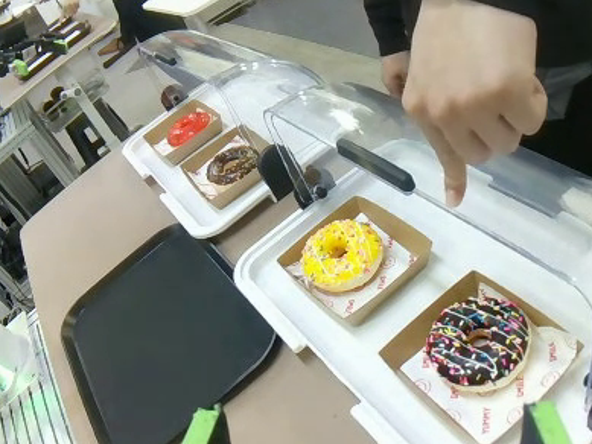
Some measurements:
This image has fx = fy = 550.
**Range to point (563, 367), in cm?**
41.8 centimeters

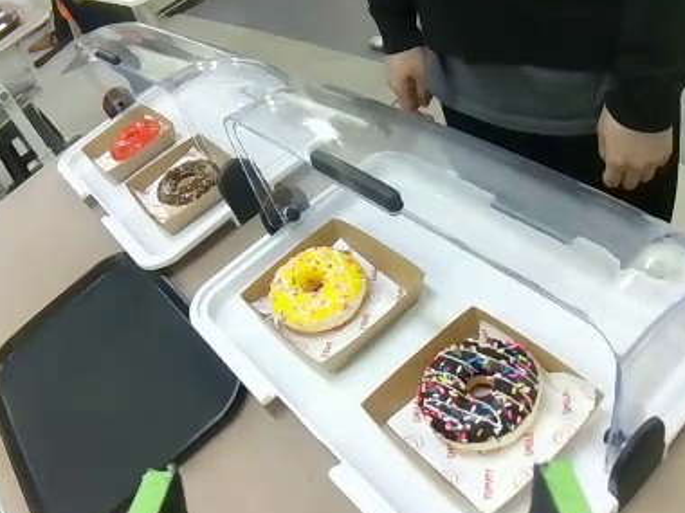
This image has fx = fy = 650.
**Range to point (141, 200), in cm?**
86.2 centimeters

